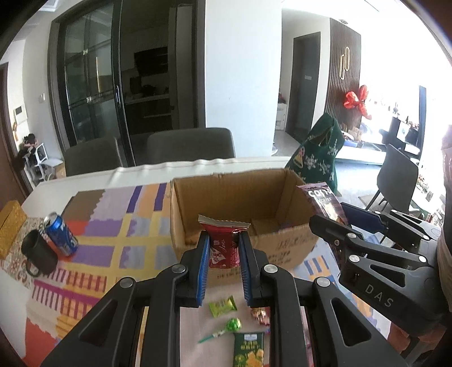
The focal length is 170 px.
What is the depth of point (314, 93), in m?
2.357
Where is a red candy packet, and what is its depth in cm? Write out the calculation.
Location: (222, 232)
Opposite edges: (215, 268), (224, 220)
Size in pixels = sqrt((224 - 215)**2 + (268 - 220)**2) = 49 px
True size ~ 3.6 cm
Depth = focal length * true size / size in pixels = 170 * 3.6 / 49 = 12.5 cm
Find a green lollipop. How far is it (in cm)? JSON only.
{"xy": [233, 325], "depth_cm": 21.1}
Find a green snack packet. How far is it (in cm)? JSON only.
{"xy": [220, 307], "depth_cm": 24.4}
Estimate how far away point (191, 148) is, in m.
0.686
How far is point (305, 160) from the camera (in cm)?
39.6
